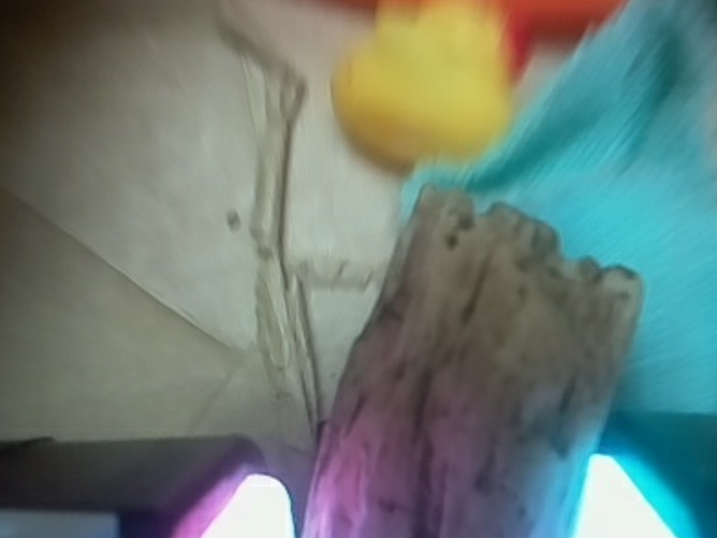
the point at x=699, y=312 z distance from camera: 9.9 centimetres.
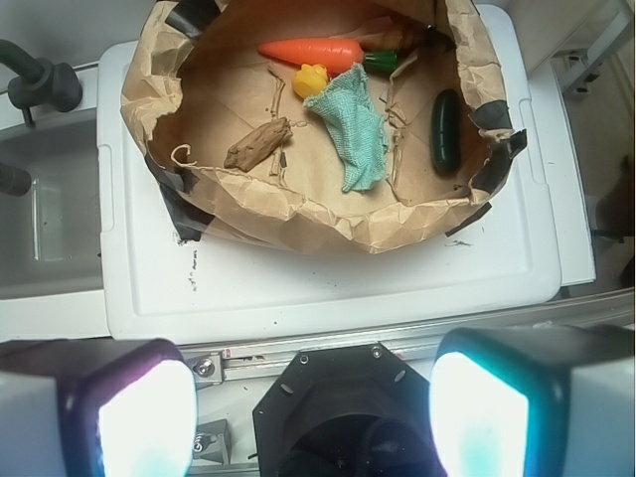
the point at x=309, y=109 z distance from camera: 30.1 centimetres.
